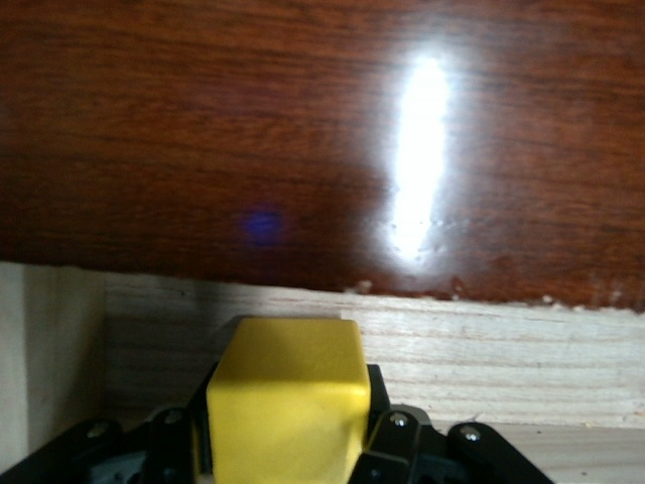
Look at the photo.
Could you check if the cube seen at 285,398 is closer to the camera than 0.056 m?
No
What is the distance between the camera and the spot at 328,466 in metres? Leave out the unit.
0.119
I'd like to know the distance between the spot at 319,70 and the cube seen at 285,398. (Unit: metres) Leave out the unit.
0.089
